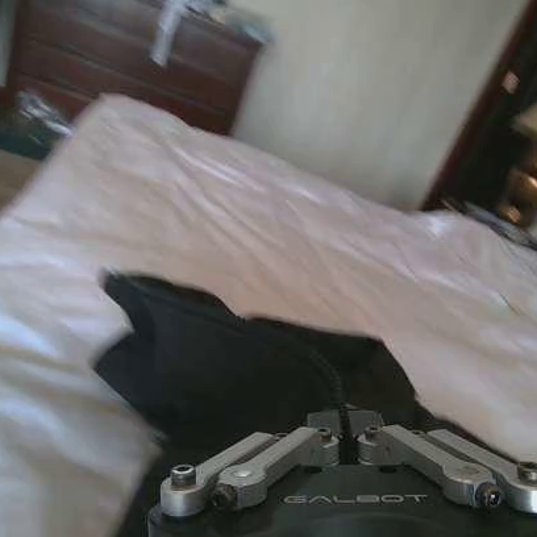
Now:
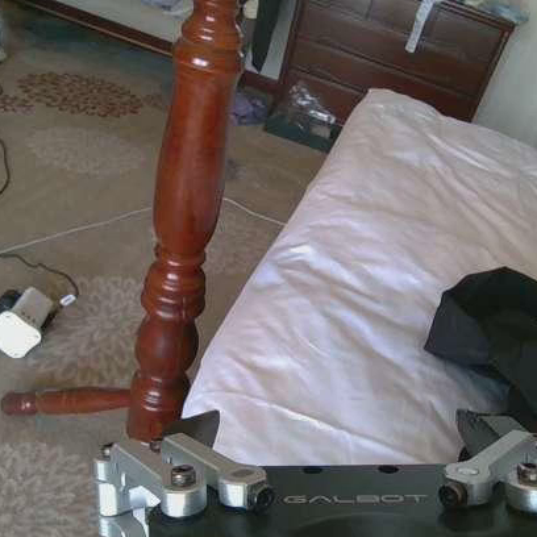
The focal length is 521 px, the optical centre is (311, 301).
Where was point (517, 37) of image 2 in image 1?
[266, 57]
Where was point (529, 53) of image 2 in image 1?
[279, 74]
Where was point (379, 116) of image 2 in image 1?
[111, 125]
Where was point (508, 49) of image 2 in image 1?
[258, 68]
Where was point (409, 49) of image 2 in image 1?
[155, 59]
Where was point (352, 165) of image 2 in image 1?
[66, 183]
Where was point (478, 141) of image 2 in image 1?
[228, 154]
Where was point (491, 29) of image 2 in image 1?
[239, 47]
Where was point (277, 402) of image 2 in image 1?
out of view
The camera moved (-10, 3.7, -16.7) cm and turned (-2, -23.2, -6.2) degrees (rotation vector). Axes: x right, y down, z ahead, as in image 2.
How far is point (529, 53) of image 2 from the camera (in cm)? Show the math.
Match in image 1: (279, 74)
Lens distortion: small
Without the rotation = (279, 74) rotated by (2, 23.2, 6.2) degrees = (527, 45)
Shift in y = 45 - 53 = -8 px, too small to triangulate
Estimated depth: about 323.2 cm
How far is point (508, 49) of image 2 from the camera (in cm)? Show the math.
Match in image 1: (258, 68)
Lens distortion: small
Without the rotation = (258, 68) rotated by (2, 23.2, 6.2) degrees = (504, 40)
Shift in y = 40 - 49 = -9 px, too small to triangulate
Estimated depth: about 324.1 cm
